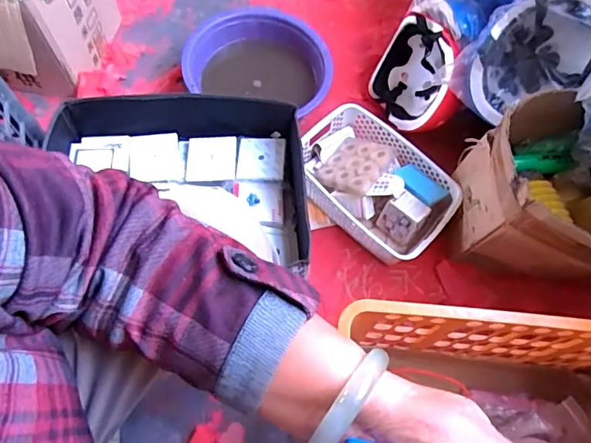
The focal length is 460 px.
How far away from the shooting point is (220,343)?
269 mm

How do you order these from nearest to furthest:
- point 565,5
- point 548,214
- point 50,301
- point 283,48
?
point 50,301 → point 548,214 → point 565,5 → point 283,48

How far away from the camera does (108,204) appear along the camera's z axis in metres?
0.283

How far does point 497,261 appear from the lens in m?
0.829

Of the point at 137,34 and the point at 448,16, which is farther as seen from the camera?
the point at 137,34

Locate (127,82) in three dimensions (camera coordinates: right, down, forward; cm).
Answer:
(-37.4, -30.8, 102.6)

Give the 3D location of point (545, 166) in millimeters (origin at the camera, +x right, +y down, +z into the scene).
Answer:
(427, -94, 789)

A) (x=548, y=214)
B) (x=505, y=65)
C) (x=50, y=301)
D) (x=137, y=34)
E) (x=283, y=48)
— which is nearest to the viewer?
(x=50, y=301)

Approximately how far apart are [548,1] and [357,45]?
492mm

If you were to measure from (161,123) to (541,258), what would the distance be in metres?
0.693

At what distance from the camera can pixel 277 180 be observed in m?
0.827

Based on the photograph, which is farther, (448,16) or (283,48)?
(283,48)

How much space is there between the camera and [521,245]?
739mm

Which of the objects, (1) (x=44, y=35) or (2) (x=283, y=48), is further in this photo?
(2) (x=283, y=48)

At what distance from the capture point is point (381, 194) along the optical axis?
827 mm

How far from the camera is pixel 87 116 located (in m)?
0.812

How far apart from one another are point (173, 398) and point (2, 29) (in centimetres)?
67.4

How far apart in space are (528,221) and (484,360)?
0.234m

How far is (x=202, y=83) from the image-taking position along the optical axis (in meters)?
0.958

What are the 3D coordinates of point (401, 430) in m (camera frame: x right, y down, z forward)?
(0.056, 0.111, 0.246)

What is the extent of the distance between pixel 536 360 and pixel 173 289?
0.634 m

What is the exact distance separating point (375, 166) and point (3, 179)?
686mm

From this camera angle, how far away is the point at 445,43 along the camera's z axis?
84.4cm
